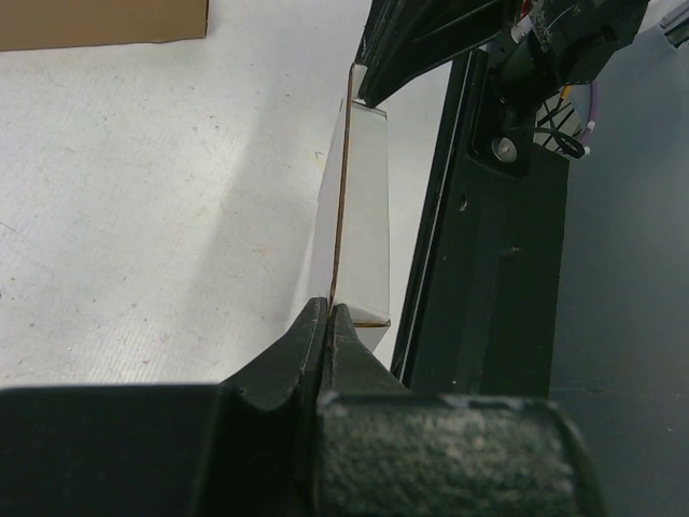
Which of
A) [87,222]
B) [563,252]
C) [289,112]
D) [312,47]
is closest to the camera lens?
[87,222]

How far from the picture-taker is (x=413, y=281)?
0.364m

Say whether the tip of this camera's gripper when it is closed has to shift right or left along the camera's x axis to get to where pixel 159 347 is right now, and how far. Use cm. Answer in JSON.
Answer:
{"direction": "left", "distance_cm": 11.9}

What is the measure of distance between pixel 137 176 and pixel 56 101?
80 millimetres

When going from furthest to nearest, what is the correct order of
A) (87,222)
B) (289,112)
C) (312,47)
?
(312,47), (289,112), (87,222)

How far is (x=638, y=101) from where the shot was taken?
54.0 cm

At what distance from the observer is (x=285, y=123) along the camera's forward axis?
0.365 metres

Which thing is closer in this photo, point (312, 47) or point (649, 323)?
point (312, 47)

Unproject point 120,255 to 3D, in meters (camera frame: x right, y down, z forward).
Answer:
(-0.155, -0.005, 0.294)

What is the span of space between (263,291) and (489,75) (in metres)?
0.333

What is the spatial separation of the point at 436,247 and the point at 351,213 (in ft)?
0.716

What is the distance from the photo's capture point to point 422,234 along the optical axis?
0.380 m

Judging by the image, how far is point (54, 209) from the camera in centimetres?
28.9

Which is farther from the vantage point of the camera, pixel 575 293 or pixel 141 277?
pixel 575 293

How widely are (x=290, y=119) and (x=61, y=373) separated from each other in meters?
0.257

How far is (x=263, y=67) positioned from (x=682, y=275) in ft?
1.638

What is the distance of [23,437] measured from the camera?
0.031 metres

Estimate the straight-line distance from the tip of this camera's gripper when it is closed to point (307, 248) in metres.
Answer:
0.194

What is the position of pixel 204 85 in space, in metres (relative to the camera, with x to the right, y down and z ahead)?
(-0.115, -0.148, 0.350)

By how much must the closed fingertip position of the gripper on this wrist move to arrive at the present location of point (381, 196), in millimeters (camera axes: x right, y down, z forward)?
(23, -47, 39)

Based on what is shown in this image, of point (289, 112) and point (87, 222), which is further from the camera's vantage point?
point (289, 112)

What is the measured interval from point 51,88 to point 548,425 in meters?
0.389

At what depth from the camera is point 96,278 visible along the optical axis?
28.5 cm

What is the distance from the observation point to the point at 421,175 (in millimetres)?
396

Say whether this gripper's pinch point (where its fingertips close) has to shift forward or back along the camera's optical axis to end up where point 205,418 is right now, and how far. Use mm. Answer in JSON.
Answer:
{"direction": "back", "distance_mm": 117}

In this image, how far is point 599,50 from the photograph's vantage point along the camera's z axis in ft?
1.138

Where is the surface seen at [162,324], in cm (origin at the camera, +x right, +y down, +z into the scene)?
(-12.4, 4.2, 29.0)
